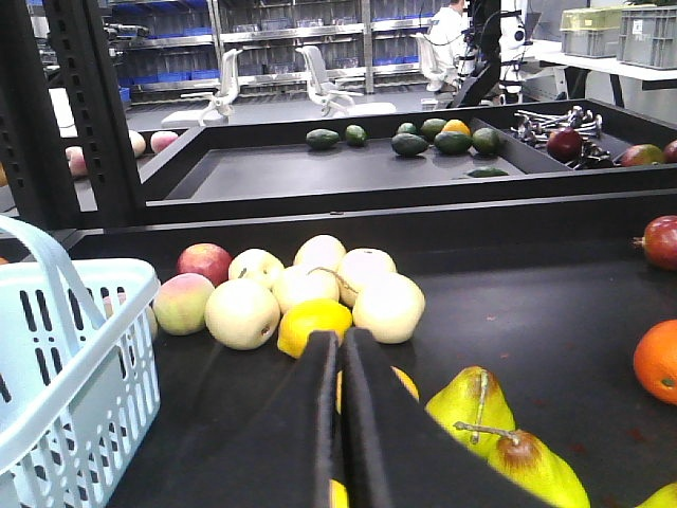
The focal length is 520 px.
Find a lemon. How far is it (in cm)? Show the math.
Position in the image: (309, 316)
Edge pixels: (277, 340), (348, 309)
Size in the image = √((348 - 277)² + (340 - 309)²) = 77 px
Actual size ≈ 8.7 cm
Depth = focal length × actual size / size in the image = 520 × 8.7 / 77 = 58.8 cm
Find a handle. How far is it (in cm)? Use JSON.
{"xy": [46, 249], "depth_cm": 34.1}
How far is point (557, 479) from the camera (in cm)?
34.4
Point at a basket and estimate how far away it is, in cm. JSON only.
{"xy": [78, 378], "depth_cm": 35.3}
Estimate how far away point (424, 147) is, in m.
1.371
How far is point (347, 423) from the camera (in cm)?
10.3
